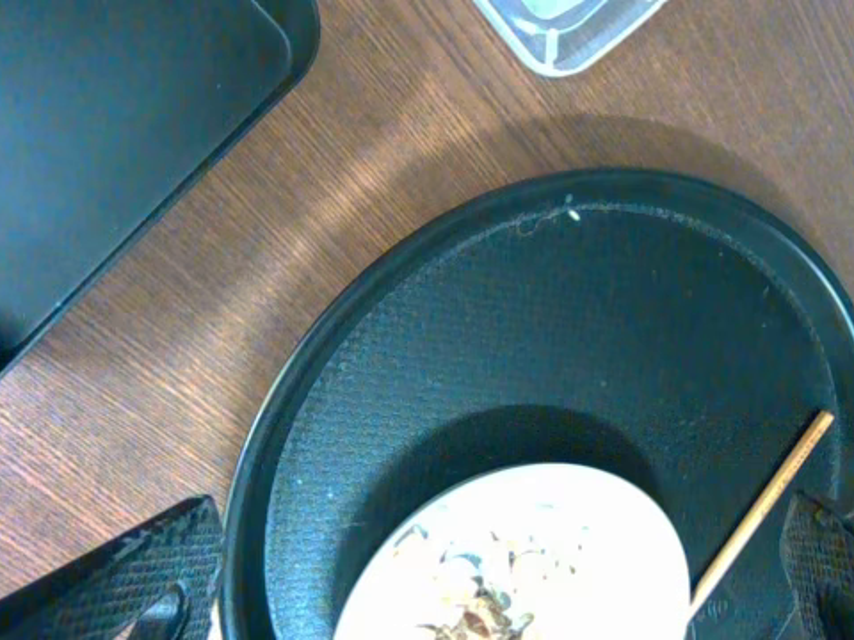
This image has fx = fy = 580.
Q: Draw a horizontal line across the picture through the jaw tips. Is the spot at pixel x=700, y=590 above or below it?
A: Below.
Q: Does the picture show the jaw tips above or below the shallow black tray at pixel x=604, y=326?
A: Below.
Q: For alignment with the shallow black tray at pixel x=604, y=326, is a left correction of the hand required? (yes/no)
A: No.
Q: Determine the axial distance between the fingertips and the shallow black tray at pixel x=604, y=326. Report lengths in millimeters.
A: 190 millimeters.
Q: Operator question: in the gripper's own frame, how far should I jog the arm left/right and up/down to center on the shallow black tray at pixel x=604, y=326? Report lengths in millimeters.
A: Right 48 millimeters, then down 58 millimeters.
